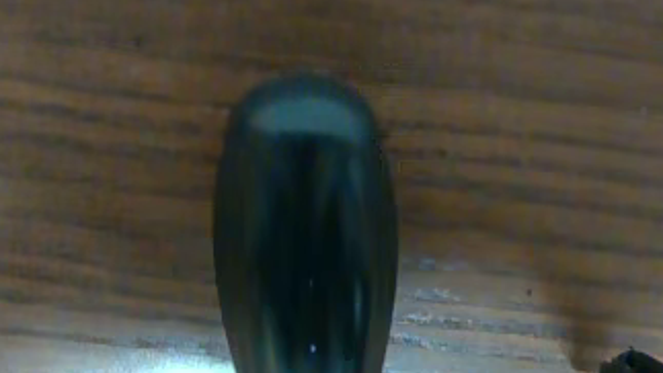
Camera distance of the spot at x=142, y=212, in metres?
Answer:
~0.096 metres.
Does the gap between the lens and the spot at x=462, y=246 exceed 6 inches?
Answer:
No.
